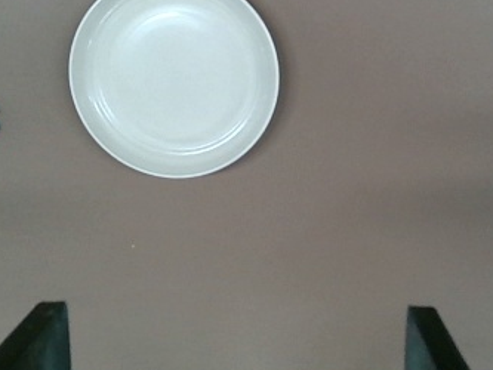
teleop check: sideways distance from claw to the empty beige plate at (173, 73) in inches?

left by 3.5

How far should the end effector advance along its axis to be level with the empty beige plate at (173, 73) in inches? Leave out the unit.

15.9

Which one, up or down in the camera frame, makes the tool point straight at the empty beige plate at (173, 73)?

up

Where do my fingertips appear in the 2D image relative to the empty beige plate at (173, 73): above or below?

below

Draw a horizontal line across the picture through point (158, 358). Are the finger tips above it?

yes

